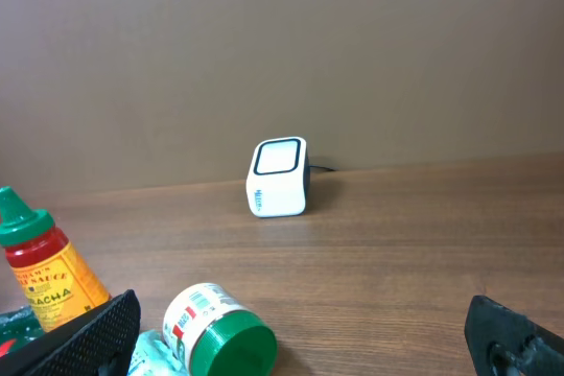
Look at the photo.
**Question:** lateral/vertical alignment correction for the green packet @ (3,332)
In inches, please. Use signs: + is right and up.
**Answer:** [-12.7, -8.7]

**Question:** Going 5.8 inches along the direction the fingers point: short of the green packet @ (3,332) still?
**Answer:** yes

